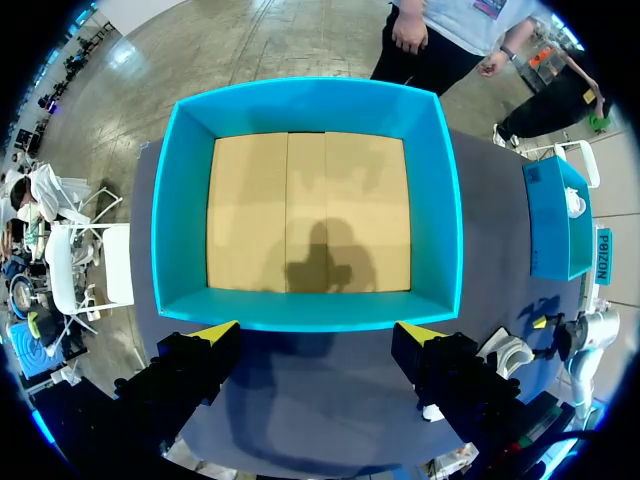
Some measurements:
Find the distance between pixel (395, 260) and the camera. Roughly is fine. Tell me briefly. The estimated depth of pixel (395, 260) from the camera is 0.34 m.
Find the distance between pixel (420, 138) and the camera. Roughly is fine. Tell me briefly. The estimated depth of pixel (420, 138) from the camera is 0.27 m.
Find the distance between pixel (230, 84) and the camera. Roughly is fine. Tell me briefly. The estimated depth of pixel (230, 84) from the camera is 1.13 m.
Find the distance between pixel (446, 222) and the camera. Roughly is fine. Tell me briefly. The estimated depth of pixel (446, 222) from the camera is 0.23 m.
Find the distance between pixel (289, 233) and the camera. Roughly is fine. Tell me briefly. The estimated depth of pixel (289, 233) from the camera is 0.34 m.
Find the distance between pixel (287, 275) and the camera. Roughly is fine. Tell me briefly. The estimated depth of pixel (287, 275) from the camera is 0.34 m.
